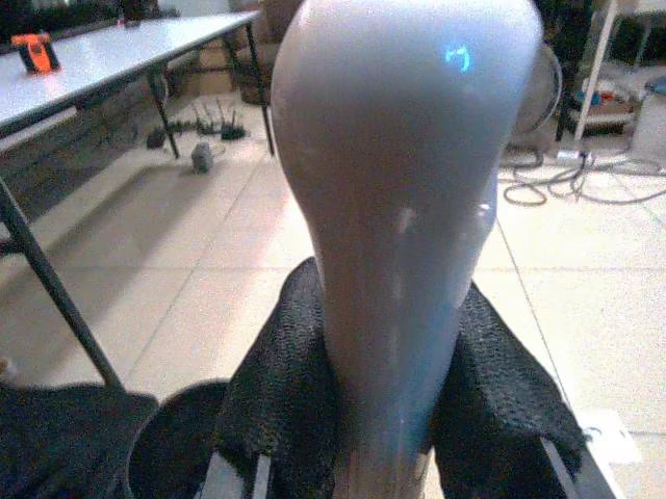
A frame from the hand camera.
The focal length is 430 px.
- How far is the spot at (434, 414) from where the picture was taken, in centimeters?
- About 6.6 centimeters.
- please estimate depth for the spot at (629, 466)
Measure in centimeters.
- The spot at (629, 466) sits about 77.6 centimeters away.
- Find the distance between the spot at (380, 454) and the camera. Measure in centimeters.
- That's 6.7 centimeters.
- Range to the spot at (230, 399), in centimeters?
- It's roughly 6.0 centimeters from the lens.
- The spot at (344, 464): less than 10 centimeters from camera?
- yep
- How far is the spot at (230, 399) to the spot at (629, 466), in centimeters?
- roughly 97.8 centimeters
